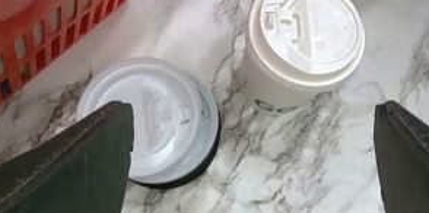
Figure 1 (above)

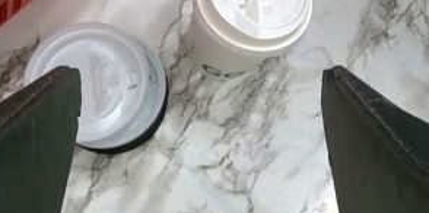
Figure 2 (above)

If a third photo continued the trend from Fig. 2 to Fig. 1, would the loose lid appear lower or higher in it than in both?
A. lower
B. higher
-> A. lower
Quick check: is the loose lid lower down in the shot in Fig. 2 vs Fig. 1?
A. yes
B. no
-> B. no
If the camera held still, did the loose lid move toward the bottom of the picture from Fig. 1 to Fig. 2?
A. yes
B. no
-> B. no
